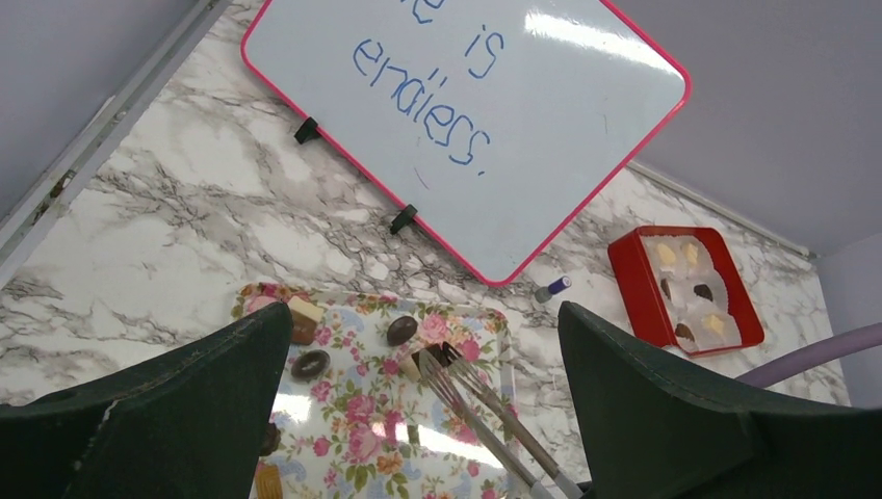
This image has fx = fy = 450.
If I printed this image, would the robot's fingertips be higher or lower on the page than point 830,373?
In the image, the robot's fingertips appear higher than point 830,373.
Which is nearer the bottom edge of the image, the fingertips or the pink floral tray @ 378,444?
The pink floral tray @ 378,444 is nearer the bottom of the image than the fingertips.
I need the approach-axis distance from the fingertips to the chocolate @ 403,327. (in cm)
About 16.0cm along the axis.
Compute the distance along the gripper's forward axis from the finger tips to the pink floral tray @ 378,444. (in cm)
5.6cm.
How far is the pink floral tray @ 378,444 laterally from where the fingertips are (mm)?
That's 56mm left.
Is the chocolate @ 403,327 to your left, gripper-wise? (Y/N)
Y
